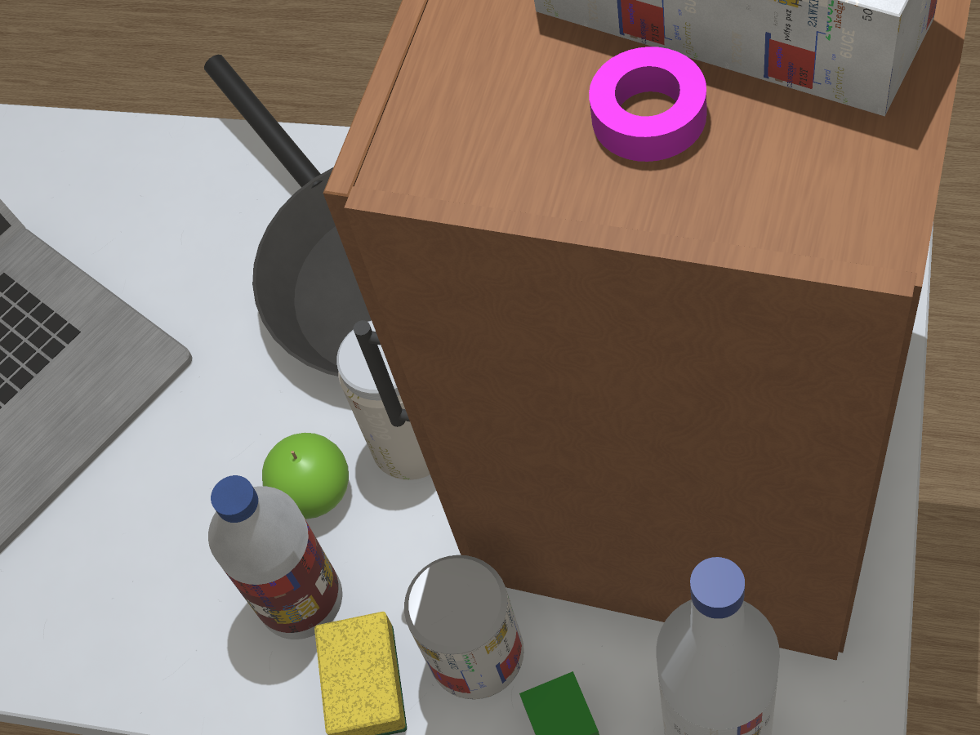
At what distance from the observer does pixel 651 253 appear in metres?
0.70

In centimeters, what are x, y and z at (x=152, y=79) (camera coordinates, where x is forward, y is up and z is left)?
(251.6, 49.3, 57.9)

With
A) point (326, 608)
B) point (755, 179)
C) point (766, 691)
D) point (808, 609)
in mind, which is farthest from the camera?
point (326, 608)

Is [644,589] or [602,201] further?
[644,589]

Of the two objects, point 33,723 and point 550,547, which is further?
point 33,723

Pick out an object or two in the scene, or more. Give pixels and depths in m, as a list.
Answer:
- sponge (360, 676): 1.097 m
- can (465, 626): 1.023 m

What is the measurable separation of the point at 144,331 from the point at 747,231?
0.75m

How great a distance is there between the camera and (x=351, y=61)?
247.6cm

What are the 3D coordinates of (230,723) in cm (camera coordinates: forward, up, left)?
(112.6, -27.3, 19.9)

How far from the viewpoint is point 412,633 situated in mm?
1030

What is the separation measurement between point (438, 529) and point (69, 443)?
13.15 inches

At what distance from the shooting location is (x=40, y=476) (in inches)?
49.07

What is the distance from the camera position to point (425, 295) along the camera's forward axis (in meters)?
0.79

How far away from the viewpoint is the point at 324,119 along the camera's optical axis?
2.42 metres

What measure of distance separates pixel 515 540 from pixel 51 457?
0.44 m

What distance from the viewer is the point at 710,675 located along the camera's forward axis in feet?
2.87

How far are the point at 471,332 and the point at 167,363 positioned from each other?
55.1 centimetres

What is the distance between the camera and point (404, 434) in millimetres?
1138
